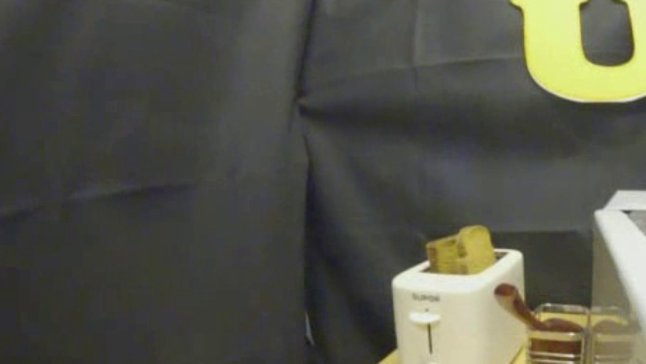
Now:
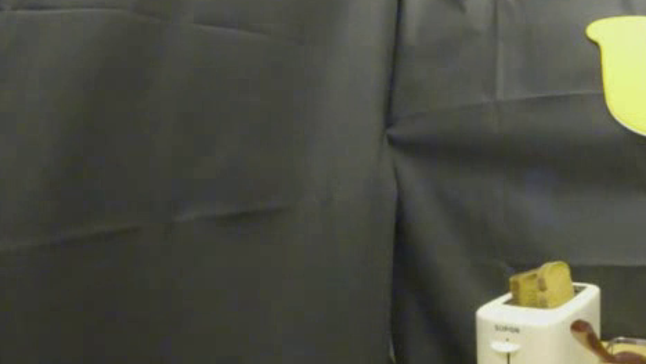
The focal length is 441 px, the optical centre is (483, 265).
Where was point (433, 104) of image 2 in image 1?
[348, 71]
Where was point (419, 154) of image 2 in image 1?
[331, 122]
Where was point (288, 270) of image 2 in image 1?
[196, 249]
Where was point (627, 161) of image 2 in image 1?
[547, 125]
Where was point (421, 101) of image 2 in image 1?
[335, 69]
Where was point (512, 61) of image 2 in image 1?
[430, 27]
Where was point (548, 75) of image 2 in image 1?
[468, 40]
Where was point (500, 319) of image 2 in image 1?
[417, 287]
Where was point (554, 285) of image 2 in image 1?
[473, 251]
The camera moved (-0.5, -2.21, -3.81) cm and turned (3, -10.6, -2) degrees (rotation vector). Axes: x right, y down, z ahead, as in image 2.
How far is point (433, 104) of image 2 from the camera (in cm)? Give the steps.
Same point in image 1: (348, 71)
Lens distortion: too large to triangulate
Depth by eye ≈ 100.3 cm
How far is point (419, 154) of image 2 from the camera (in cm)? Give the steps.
Same point in image 1: (331, 122)
Lens distortion: too large to triangulate
Depth by eye ≈ 103.1 cm
